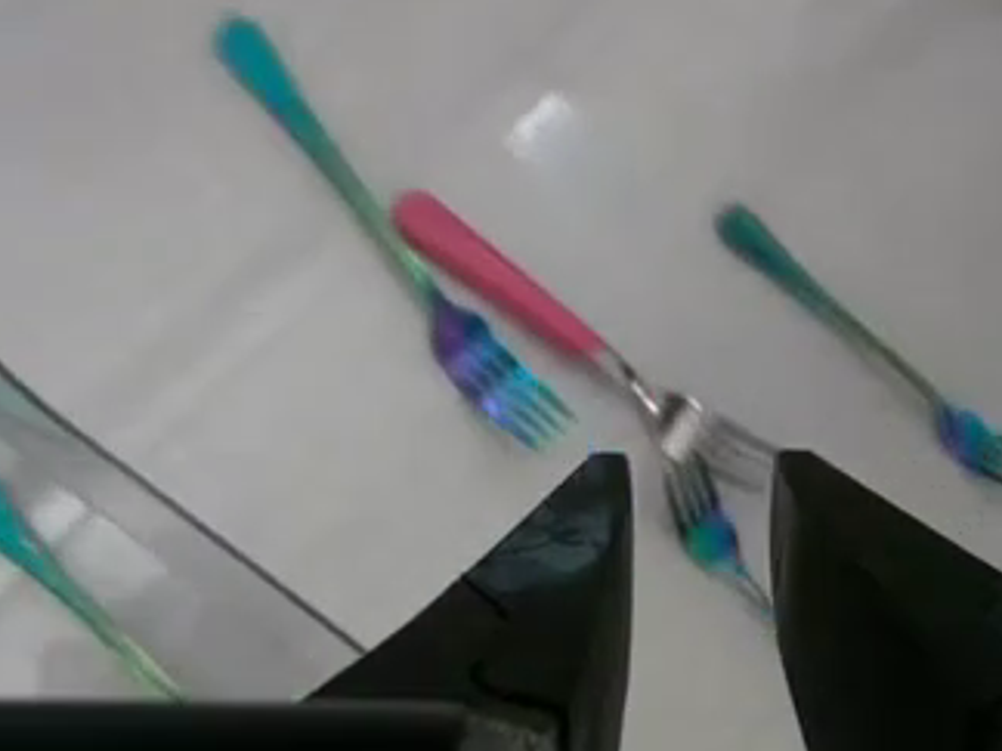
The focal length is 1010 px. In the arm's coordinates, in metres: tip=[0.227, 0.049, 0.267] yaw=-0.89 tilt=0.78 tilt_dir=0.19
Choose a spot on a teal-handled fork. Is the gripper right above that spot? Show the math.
Teal-handled fork: pixel (997, 458)
Spot straight below the gripper: (298, 618)
Error right in the image ≈ 0.310 m
Error up in the image ≈ 0.077 m
Image right, in the arm's axes = (cos(yaw), sin(yaw)) = (cos(-0.89), sin(-0.89)) = (0.629, -0.777)
Image up, in the arm's axes = (-sin(yaw), cos(yaw)) = (0.777, 0.629)
Move = error right × image right + error up × image up = 0.310 × (0.629, -0.777) + 0.077 × (0.777, 0.629) = (0.255, -0.192) m
Target = tip + move = (0.227, 0.049) + (0.255, -0.192) = (0.482, -0.143) m
Distance to move = √(0.255² + (-0.192)²) = 0.319 m
Lined up (within 0.02 m)? 0.319 ≥ 0.02, so no
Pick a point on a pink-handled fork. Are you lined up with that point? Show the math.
Pink-handled fork: pixel (694, 431)
Spot straight below the gripper: (298, 618)
Error right in the image ≈ 0.152 m
Error up in the image ≈ 0.078 m
Image right, in the arm's axes = (cos(yaw), sin(yaw)) = (cos(-0.89), sin(-0.89)) = (0.629, -0.777)
Image up, in the arm's axes = (-sin(yaw), cos(yaw)) = (0.777, 0.629)
Move = error right × image right + error up × image up = 0.152 × (0.629, -0.777) + 0.078 × (0.777, 0.629) = (0.156, -0.069) m
Target = tip + move = (0.227, 0.049) + (0.156, -0.069) = (0.383, -0.020) m
Distance to move = √(0.156² + (-0.069)²) = 0.171 m
Lined up (within 0.02 m)? 0.171 ≥ 0.02, so no
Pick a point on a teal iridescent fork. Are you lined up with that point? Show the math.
Teal iridescent fork: pixel (521, 406)
Spot straight below the gripper: (298, 618)
Error right in the image ≈ 0.075 m
Error up in the image ≈ 0.080 m
Image right, in the arm's axes = (cos(yaw), sin(yaw)) = (cos(-0.89), sin(-0.89)) = (0.629, -0.777)
Image up, in the arm's axes = (-sin(yaw), cos(yaw)) = (0.777, 0.629)
Move = error right × image right + error up × image up = 0.075 × (0.629, -0.777) + 0.080 × (0.777, 0.629) = (0.109, -0.008) m
Target = tip + move = (0.227, 0.049) + (0.109, -0.008) = (0.336, 0.041) m
Distance to move = √(0.109² + (-0.008)²) = 0.109 m
Lined up (within 0.02 m)? 0.109 ≥ 0.02, so no
